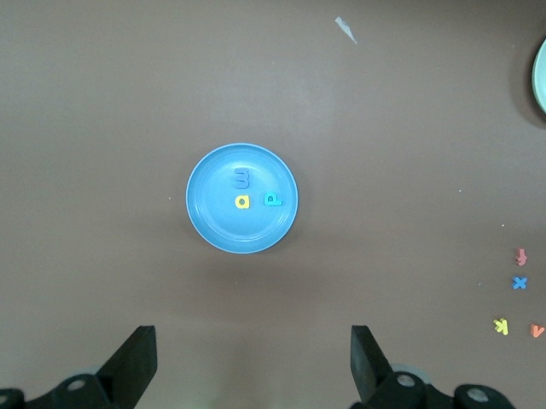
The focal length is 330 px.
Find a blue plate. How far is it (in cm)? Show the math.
Pixel: (241, 191)
Endpoints: (186, 198), (297, 198)
Span in pixels = 297 - 186 = 111 px
Real span ≈ 19.7 cm
Distance from the camera = focal length · real span / span in pixels = 330 · 19.7 / 111 = 58.6 cm
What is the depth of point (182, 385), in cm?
66.9
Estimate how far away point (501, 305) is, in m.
0.65
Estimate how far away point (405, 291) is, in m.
0.65
